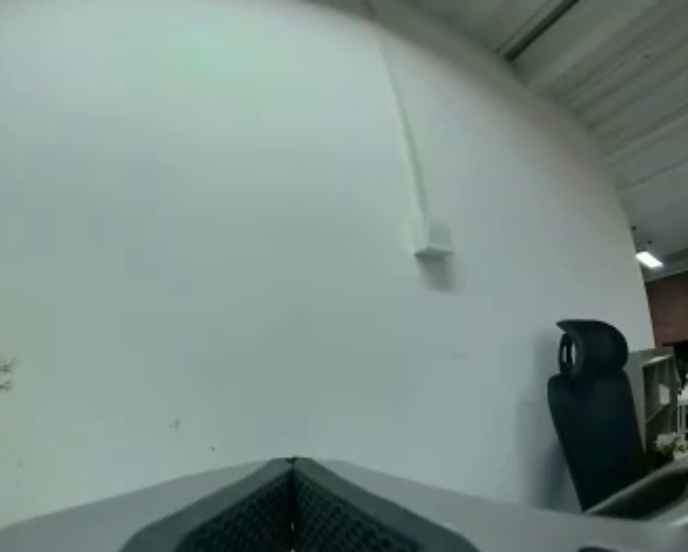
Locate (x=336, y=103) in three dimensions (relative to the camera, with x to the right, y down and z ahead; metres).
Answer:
(-0.008, -0.426, 0.745)

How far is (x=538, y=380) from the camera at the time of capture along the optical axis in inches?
31.97

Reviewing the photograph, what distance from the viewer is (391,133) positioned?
2.633ft

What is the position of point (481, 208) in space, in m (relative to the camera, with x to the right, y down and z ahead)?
(0.391, -0.193, 0.887)

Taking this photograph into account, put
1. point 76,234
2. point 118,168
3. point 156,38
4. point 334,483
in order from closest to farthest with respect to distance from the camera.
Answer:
point 334,483, point 76,234, point 118,168, point 156,38

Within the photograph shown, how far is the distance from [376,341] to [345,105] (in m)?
0.573

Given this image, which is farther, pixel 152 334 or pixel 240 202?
pixel 240 202

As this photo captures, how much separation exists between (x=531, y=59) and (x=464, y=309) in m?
1.593

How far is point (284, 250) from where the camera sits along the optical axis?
56.0cm

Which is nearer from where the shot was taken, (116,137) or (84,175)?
(84,175)

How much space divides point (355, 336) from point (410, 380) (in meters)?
0.148

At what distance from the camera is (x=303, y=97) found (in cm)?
70.2

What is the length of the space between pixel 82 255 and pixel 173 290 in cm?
16.0

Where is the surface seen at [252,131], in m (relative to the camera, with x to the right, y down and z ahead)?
(-0.178, -0.301, 0.607)

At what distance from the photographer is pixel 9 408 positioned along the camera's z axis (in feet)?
0.905

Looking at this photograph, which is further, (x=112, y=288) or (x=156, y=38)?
(x=156, y=38)

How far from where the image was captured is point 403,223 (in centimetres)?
71.9

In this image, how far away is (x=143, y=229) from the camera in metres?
0.452

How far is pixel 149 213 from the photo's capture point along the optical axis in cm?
46.5

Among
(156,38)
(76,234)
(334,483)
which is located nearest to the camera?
(334,483)

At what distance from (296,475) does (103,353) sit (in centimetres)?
43.7

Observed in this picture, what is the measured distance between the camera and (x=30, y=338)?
0.321 meters

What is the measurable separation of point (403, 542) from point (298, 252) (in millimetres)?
534
